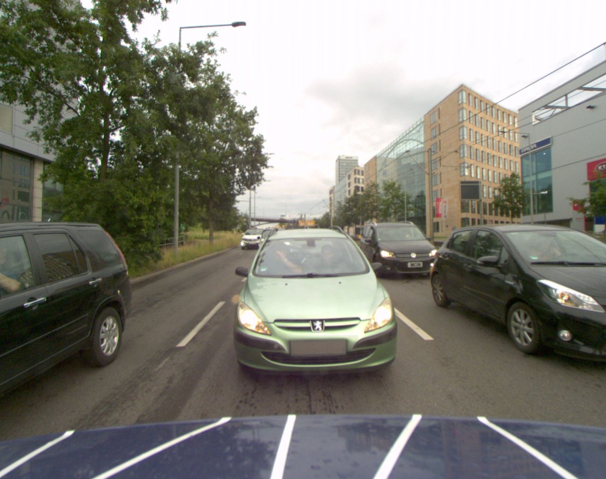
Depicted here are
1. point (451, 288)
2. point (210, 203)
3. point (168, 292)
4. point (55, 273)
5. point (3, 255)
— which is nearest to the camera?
point (3, 255)

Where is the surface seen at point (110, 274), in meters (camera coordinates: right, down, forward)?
(-2.36, 0.42, 4.48)

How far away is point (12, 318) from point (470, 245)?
5.83 m

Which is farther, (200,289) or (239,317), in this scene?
(200,289)

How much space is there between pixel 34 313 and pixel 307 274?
12.8 feet

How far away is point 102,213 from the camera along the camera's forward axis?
12.1 meters

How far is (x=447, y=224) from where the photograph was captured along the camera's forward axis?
65.4m

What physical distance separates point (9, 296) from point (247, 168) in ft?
78.6

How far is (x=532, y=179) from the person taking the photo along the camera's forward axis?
3779 cm

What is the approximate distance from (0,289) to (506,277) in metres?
5.51

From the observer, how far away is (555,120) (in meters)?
48.1

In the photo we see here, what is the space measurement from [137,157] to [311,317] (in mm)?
10963

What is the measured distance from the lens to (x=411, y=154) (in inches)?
1084

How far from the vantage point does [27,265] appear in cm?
323

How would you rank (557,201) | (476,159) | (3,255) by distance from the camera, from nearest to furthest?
(3,255)
(557,201)
(476,159)

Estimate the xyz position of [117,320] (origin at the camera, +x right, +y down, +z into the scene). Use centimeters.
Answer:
(-235, 102, 465)

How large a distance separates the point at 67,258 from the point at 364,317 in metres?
3.12

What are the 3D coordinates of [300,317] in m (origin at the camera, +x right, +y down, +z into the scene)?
(-0.03, 0.75, 3.64)

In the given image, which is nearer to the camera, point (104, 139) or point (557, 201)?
point (104, 139)

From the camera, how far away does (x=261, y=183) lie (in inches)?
1095

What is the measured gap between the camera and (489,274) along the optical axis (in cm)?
493

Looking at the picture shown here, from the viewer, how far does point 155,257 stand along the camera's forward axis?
44.1ft

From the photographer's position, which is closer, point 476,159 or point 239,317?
point 239,317
